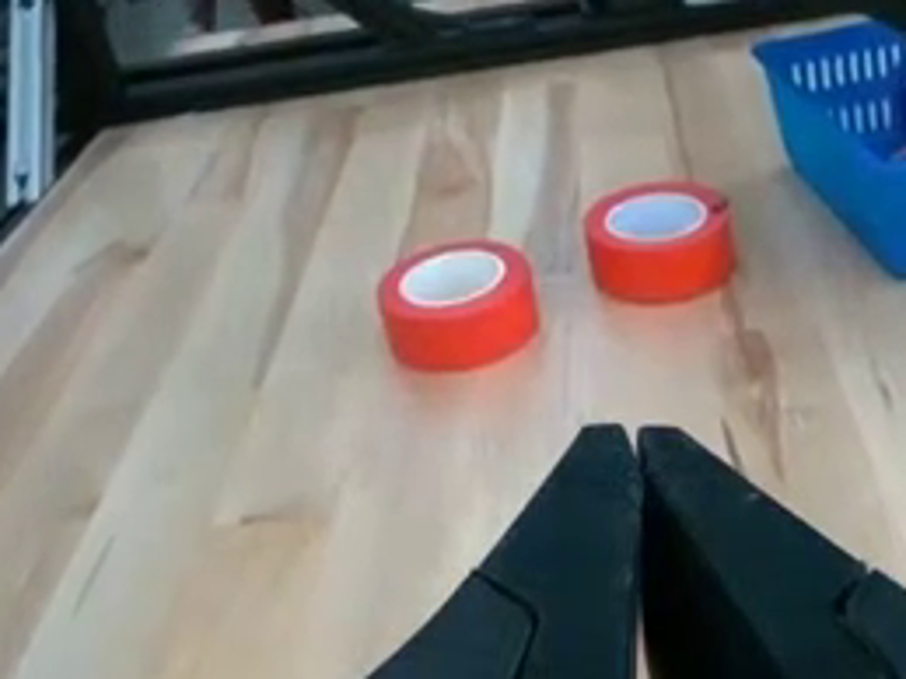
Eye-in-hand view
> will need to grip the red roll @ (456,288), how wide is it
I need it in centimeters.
about 6.1 cm
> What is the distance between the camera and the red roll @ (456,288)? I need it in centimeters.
about 45.6 cm
